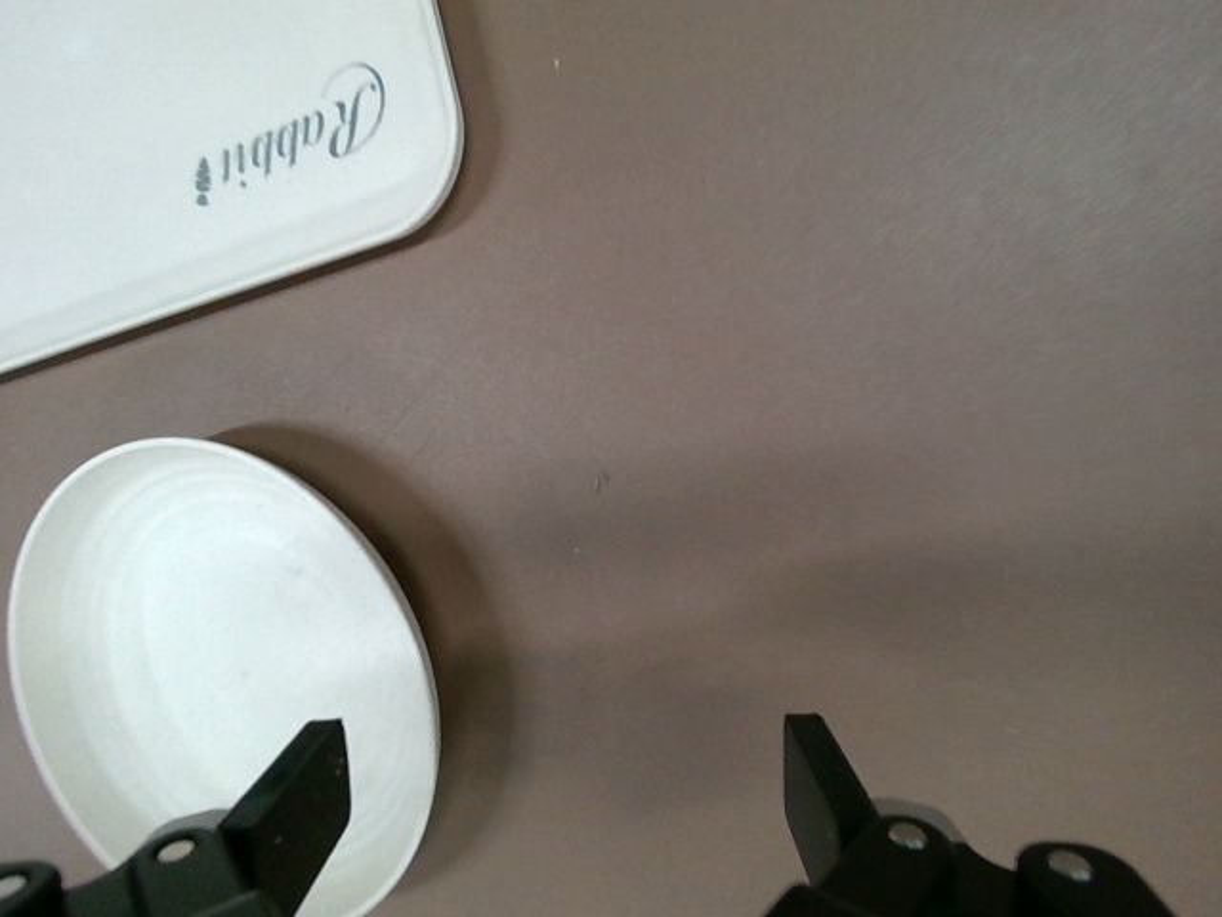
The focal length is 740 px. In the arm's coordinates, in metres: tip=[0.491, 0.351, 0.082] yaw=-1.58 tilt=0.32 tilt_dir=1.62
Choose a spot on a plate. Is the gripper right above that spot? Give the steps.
Plate: at (201, 610)
Going straight down, the gripper lands at: (663, 607)
Offset right in the picture ≈ -0.192 m
Offset up in the picture ≈ -0.018 m
Picture right, in the arm's axes = (cos(yaw), sin(yaw)) = (cos(-1.58), sin(-1.58)) = (-0.009, -1.000)
Picture up, in the arm's axes = (-sin(yaw), cos(yaw)) = (1.000, -0.009)
Move = offset right · picture right + offset up · picture up = -0.192 · (-0.009, -1.000) + (-0.018) · (1.000, -0.009) = (-0.016, 0.192) m
Goal = tip + move = (0.491, 0.351) + (-0.016, 0.192) = (0.475, 0.543) m
Distance to move = √((-0.016)² + 0.192²) = 0.193 m
Lined up (within 0.02 m)? 0.193 ≥ 0.02, so no
